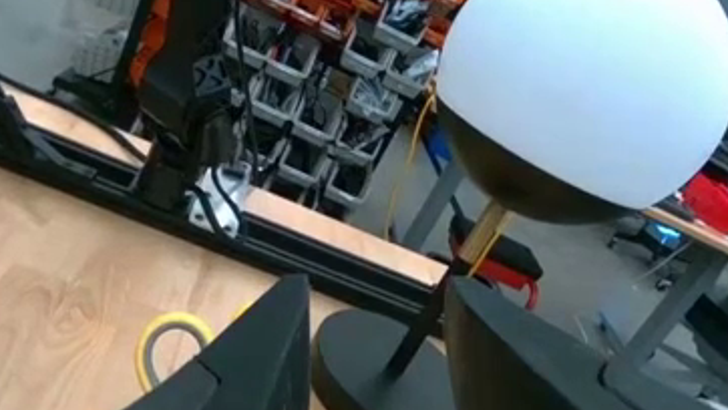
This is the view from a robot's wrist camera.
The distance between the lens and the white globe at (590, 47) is 16 in.
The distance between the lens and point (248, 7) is 85 in.
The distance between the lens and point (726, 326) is 115 in.
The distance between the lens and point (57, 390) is 16 in.
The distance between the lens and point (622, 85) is 16 in.
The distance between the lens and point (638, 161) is 16 in.
